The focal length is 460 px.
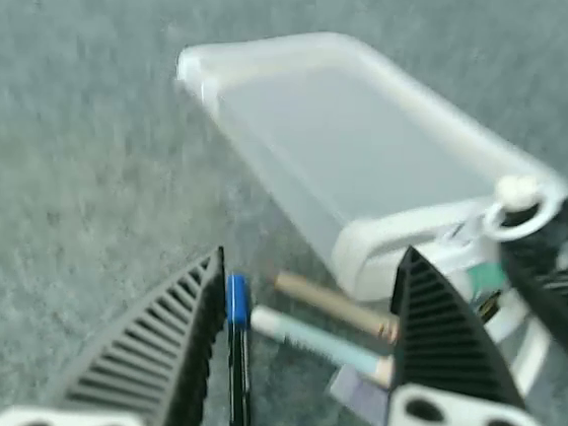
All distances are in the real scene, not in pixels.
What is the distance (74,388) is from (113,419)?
14 mm

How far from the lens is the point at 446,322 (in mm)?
100

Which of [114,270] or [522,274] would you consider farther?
[114,270]

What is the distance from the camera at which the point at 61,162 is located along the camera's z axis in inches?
12.30

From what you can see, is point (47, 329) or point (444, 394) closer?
point (444, 394)

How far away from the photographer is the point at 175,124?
1.105 ft

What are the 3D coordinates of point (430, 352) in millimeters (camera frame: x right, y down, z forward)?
(29, 28, 92)

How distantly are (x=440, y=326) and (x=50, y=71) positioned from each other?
35.9 centimetres

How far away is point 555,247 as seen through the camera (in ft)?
0.560

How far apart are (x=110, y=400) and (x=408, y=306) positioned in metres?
0.067

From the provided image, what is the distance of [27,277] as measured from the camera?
26.5 cm

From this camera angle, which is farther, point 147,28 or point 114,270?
point 147,28

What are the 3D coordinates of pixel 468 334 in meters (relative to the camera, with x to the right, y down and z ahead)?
(0.038, 0.025, 0.095)

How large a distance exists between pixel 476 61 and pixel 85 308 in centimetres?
36.6

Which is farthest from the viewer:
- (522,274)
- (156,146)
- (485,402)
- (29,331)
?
(156,146)

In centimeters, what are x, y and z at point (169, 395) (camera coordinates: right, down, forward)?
(-2.1, 3.3, 8.3)

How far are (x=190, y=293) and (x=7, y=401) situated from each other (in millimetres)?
185

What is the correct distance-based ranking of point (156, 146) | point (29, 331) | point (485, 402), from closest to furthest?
point (485, 402) → point (29, 331) → point (156, 146)

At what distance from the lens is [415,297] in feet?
0.364

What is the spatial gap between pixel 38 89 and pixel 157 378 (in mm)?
329

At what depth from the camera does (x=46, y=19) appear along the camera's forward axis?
1.251 feet

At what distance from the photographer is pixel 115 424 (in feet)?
0.236

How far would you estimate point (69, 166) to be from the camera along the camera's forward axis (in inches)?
12.25
